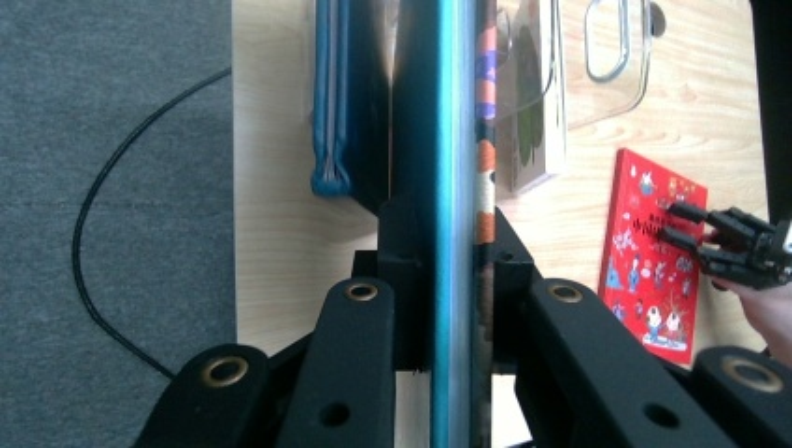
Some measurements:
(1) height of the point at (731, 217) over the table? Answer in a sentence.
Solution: Its height is 69 mm.
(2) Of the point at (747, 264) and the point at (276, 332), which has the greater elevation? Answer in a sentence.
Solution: It's the point at (747, 264).
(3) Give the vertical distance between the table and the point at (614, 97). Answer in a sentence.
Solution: It's 119 mm up.
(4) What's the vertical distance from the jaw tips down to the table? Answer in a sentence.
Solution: The drop is 253 mm.
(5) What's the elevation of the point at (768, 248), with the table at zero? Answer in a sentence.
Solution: Its height is 107 mm.
